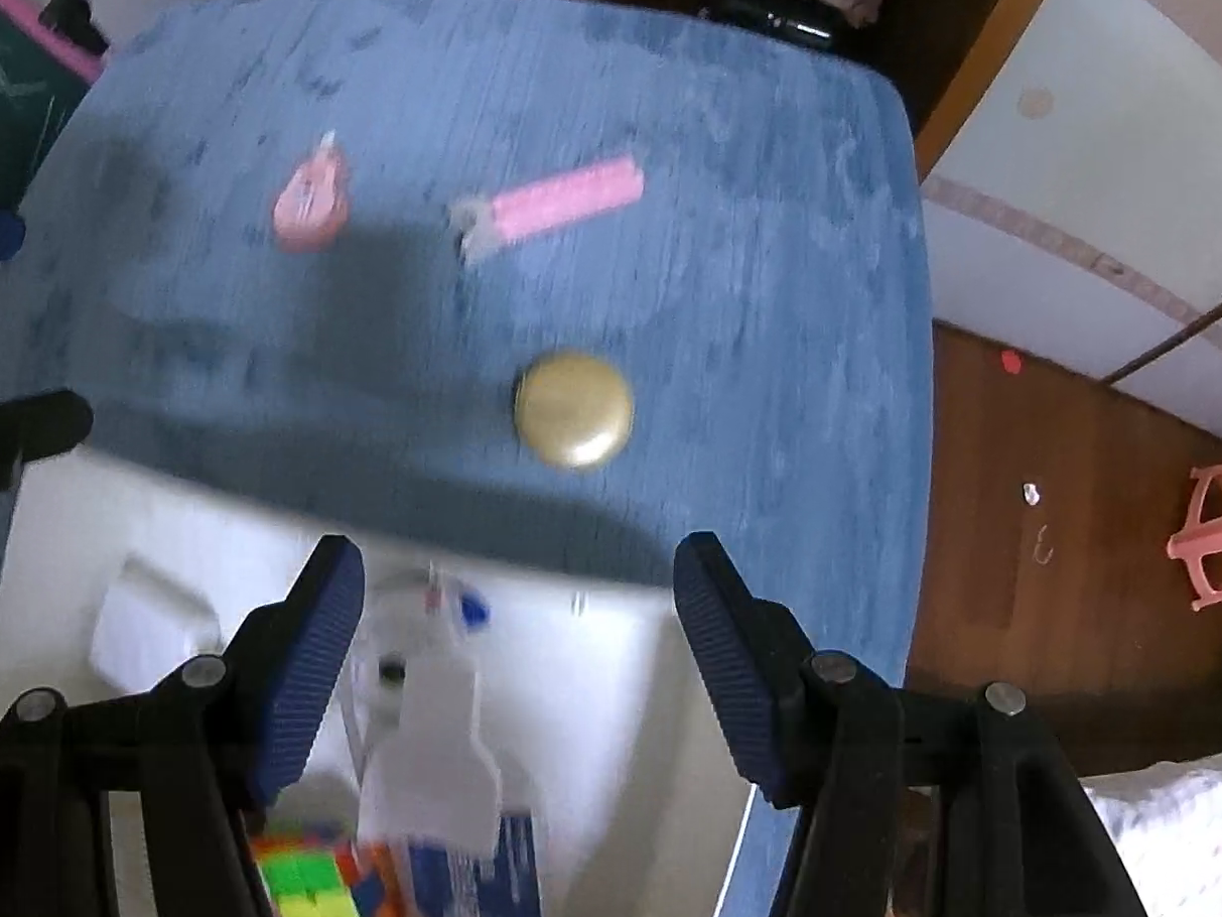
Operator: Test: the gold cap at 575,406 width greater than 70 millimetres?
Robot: nope
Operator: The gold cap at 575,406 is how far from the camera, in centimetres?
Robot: It's 28 centimetres away.
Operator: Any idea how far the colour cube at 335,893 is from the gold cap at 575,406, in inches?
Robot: That's roughly 9 inches.
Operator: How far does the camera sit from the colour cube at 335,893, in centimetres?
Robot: Roughly 17 centimetres.
